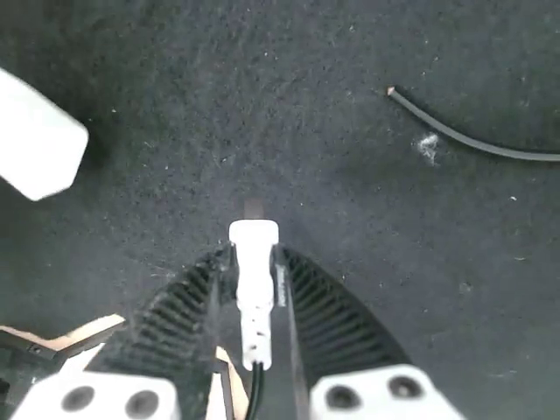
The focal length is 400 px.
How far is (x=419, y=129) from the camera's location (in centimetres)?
15.8

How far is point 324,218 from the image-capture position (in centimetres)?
18.1

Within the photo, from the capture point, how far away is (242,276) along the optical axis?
117 millimetres

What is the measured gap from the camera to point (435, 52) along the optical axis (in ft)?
0.474

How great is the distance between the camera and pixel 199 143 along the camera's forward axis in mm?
167

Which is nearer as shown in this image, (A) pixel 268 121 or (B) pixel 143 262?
(A) pixel 268 121

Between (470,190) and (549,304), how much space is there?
0.080 m

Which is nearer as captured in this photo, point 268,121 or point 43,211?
point 268,121

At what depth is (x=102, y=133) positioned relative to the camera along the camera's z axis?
16.9 centimetres

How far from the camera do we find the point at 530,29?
0.454 ft

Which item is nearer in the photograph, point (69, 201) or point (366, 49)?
point (366, 49)

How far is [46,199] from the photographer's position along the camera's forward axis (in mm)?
187

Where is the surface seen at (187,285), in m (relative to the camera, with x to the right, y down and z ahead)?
(-0.022, 0.021, 0.101)

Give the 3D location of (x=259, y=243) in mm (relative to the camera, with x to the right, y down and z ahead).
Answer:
(-5, 12, 119)

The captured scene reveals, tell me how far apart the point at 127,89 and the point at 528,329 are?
0.223 m

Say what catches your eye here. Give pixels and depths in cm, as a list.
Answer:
- plug (252, 267): 11.7 cm

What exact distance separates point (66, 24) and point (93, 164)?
5.7 centimetres

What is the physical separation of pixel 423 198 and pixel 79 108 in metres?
0.149
